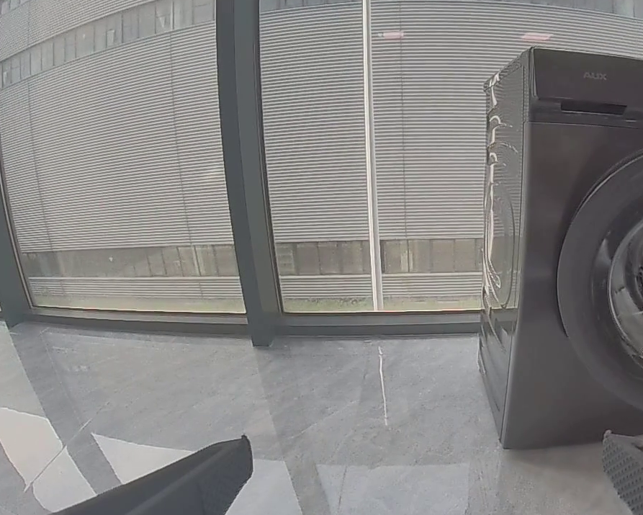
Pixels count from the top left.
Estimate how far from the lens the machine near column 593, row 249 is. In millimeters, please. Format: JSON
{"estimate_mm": 515}

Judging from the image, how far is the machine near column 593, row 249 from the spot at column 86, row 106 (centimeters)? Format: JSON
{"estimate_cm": 178.2}

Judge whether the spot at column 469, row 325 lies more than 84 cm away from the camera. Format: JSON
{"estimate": true}

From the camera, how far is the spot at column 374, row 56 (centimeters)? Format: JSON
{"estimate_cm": 112.3}

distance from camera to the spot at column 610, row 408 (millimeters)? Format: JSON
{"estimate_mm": 622}

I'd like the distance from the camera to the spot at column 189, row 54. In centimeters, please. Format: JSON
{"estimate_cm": 124.3}

